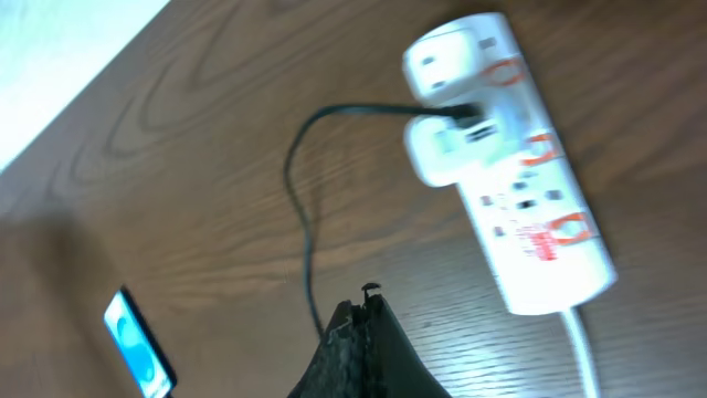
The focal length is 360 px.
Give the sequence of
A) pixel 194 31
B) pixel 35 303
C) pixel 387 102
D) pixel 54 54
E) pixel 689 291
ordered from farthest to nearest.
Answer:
1. pixel 35 303
2. pixel 54 54
3. pixel 194 31
4. pixel 387 102
5. pixel 689 291

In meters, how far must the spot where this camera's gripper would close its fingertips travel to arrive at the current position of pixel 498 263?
0.181

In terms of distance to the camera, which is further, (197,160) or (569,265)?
(197,160)

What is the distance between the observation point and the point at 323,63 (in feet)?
1.070

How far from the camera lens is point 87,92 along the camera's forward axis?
511 mm

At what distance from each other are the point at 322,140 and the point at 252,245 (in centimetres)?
14.1

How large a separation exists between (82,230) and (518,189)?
615mm

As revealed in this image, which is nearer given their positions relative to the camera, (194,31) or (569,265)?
(569,265)

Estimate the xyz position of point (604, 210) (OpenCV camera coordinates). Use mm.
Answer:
(168, 9, 234)

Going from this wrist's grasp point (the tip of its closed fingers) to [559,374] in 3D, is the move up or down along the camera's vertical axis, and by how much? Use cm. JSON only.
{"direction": "down", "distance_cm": 9.2}

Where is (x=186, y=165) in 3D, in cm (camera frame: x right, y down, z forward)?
(-19.5, -3.8, 42.5)

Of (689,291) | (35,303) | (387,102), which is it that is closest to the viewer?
(689,291)

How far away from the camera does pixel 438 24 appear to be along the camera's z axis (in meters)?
0.276

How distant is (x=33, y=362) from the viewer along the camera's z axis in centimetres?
67.2

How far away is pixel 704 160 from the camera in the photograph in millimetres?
209

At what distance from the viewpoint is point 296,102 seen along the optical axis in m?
0.343

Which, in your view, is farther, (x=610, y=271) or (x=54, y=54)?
(x=54, y=54)

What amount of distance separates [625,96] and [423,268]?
18.2 cm

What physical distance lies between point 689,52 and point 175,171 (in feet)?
1.556

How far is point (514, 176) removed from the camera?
23.3 cm

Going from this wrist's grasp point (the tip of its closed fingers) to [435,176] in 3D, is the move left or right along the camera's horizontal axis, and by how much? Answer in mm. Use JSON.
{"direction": "right", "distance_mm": 56}

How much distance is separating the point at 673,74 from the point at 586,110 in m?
0.047

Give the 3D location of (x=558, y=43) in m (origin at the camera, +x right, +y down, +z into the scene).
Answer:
(0.141, -0.104, 0.240)

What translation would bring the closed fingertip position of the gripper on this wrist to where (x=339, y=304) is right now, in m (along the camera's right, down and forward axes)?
(-0.010, 0.066, 0.242)

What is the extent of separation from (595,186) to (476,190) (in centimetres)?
7.7

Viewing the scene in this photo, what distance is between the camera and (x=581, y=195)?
9.43 inches

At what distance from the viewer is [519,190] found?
0.233 m
